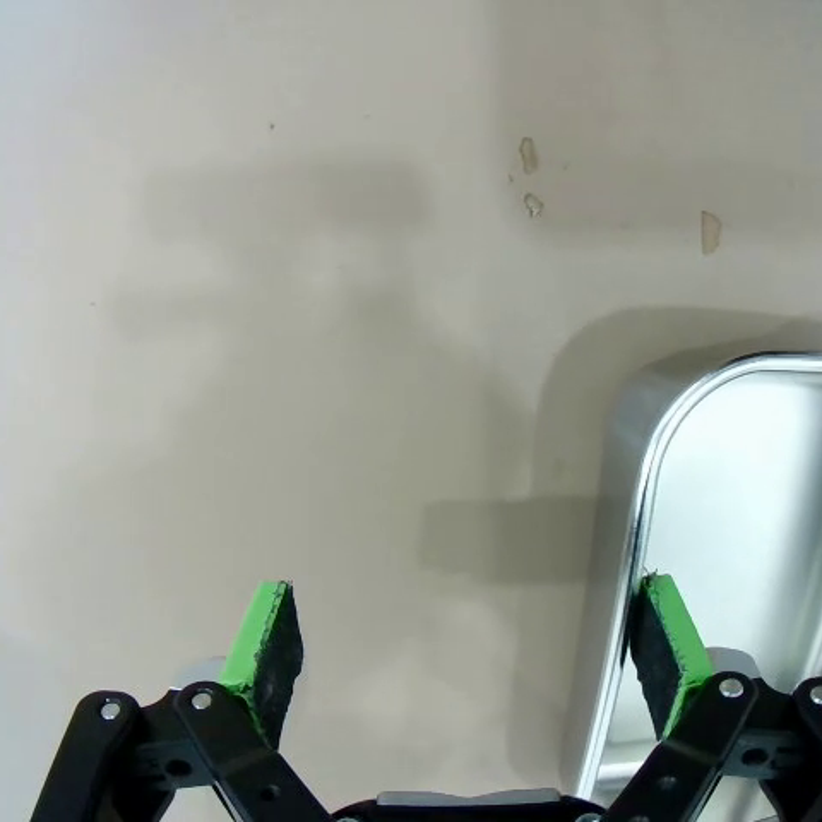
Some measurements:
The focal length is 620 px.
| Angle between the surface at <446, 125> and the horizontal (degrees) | 0 degrees |
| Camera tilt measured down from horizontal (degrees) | 77 degrees |
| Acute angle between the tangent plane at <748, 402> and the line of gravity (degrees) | 89 degrees |
